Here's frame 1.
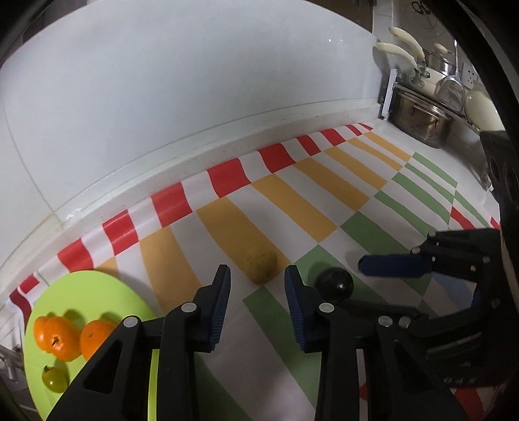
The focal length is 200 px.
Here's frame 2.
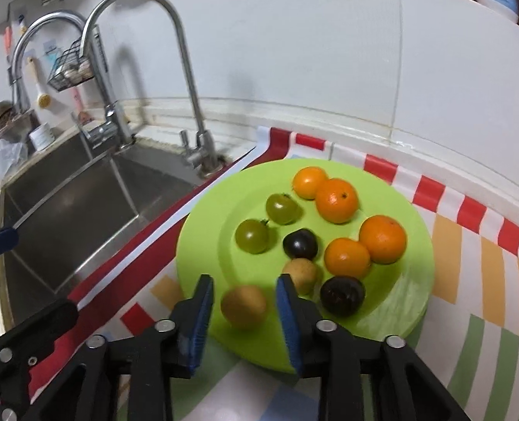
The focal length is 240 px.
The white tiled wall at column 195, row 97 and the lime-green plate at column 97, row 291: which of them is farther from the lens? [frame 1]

The white tiled wall is the farther one.

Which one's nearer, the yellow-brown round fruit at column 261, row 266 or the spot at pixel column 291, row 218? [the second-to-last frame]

The yellow-brown round fruit at column 261, row 266 is nearer.

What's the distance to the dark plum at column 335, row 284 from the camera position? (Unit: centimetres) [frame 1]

About 12 centimetres.

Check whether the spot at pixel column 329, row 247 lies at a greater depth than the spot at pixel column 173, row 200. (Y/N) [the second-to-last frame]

N.

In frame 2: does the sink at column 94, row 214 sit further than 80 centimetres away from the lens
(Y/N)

N.

